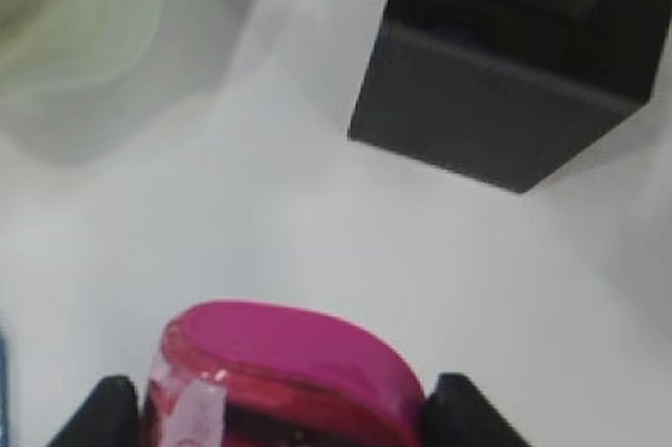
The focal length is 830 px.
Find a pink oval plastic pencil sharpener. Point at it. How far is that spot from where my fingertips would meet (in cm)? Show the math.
Where the fingertips would meet: pixel (277, 397), depth ≈ 12.1 cm
Pink oval plastic pencil sharpener: pixel (286, 444), depth ≈ 10.5 cm
Ahead = object depth - fingertip depth = 10.5 - 12.1 = -1.6 cm
Right of the fingertips ≈ 0.1 cm
Down from the fingertips ≈ 0.3 cm
Straight-line distance = √(ahead² + right² + down²) = √((-1.6)² + 0.1² + 0.3²) = 1.6 cm
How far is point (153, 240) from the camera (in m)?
0.31
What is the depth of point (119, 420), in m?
0.10
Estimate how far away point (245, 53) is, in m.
0.33
